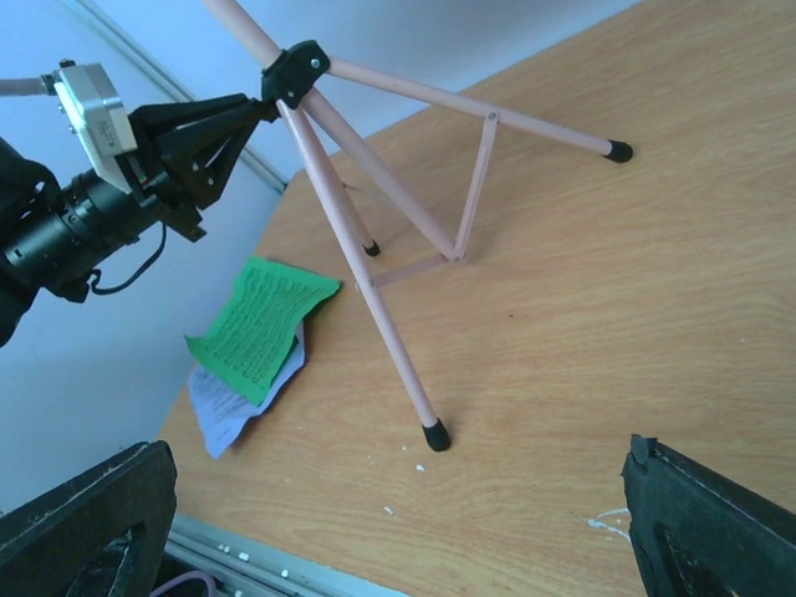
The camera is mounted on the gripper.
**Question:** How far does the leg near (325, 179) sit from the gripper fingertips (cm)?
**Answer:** 30.6 cm.

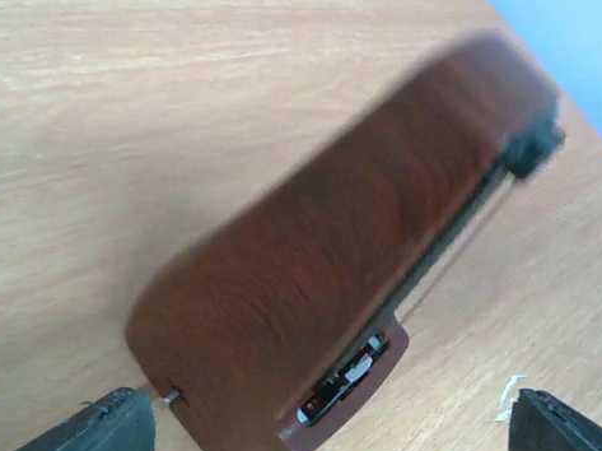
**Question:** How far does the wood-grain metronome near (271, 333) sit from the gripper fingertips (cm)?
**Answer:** 6.7 cm.

